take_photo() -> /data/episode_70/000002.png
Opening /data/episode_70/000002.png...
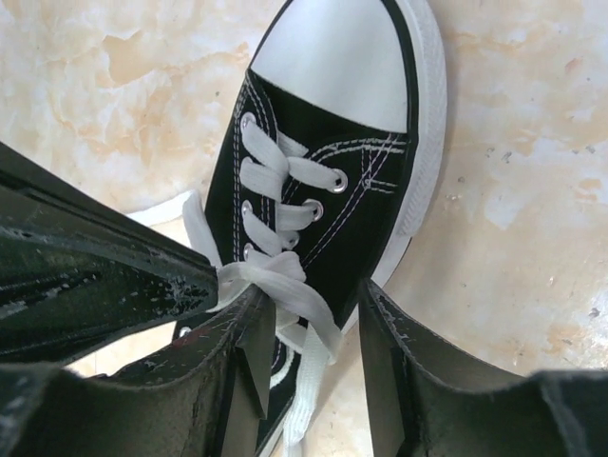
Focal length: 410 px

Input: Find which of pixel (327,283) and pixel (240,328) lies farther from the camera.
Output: pixel (327,283)
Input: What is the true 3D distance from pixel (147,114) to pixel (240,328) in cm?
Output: 17.9
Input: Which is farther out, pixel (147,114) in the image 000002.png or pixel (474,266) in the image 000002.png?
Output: pixel (147,114) in the image 000002.png
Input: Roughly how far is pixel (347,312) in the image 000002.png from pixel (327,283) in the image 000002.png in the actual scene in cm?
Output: 1.4
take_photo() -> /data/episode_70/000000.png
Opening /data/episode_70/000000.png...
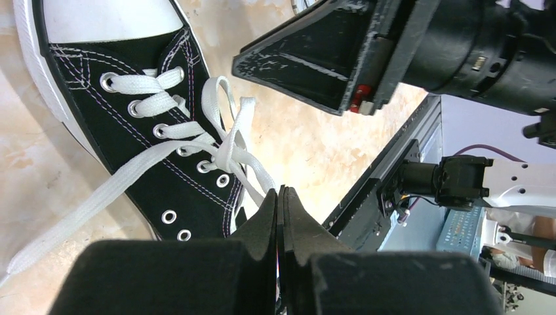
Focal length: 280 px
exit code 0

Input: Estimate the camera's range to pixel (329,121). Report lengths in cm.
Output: 35.7
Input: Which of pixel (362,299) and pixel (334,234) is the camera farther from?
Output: pixel (334,234)
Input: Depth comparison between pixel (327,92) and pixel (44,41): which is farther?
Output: pixel (327,92)
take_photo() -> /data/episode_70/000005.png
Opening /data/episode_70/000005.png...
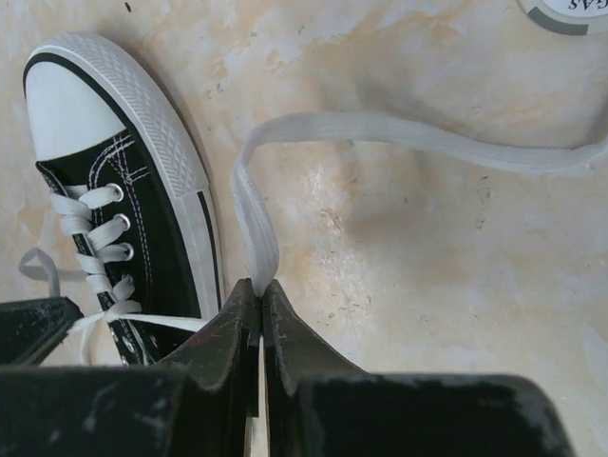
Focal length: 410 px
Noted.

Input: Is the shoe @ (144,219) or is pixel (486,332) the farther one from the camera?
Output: shoe @ (144,219)
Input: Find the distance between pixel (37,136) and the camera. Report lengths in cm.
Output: 19.4
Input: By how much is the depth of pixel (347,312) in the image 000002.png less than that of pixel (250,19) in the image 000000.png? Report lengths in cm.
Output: 8.1
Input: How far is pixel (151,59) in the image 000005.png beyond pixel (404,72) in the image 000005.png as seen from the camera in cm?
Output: 5.2
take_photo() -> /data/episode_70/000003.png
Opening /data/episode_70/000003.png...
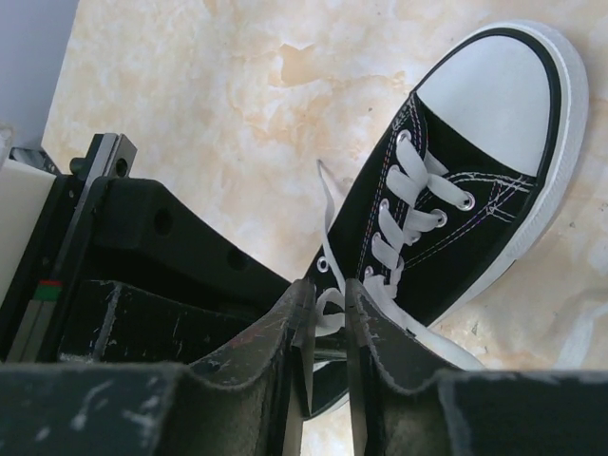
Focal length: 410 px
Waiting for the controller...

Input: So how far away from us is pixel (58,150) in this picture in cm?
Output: 50.4
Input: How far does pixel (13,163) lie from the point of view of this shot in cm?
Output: 10.7
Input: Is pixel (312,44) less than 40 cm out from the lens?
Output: Yes
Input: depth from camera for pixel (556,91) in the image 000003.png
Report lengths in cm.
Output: 15.7
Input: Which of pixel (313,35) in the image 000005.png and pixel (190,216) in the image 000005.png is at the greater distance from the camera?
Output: pixel (190,216) in the image 000005.png
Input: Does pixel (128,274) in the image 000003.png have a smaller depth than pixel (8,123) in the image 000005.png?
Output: Yes
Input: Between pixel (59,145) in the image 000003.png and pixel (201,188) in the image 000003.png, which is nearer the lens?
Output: pixel (201,188) in the image 000003.png
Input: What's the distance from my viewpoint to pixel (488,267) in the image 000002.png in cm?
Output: 16.4
